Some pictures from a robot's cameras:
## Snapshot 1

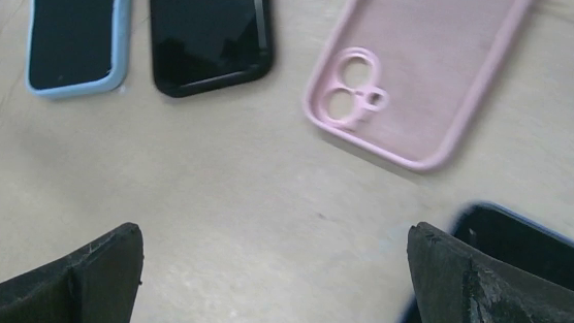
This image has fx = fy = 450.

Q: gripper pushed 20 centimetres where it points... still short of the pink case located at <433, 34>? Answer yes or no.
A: No.
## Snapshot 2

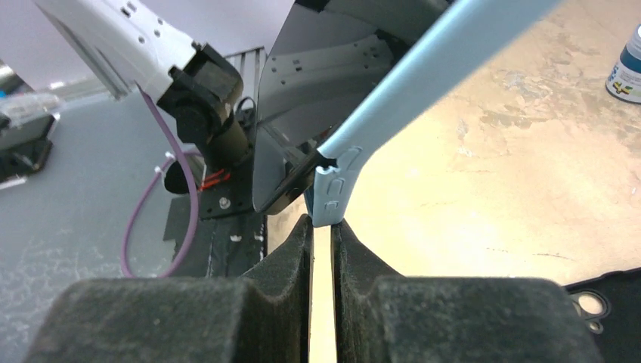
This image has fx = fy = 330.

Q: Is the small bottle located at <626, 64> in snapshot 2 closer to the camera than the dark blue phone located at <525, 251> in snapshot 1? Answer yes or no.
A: No.
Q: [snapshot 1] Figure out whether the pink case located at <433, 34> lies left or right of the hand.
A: right
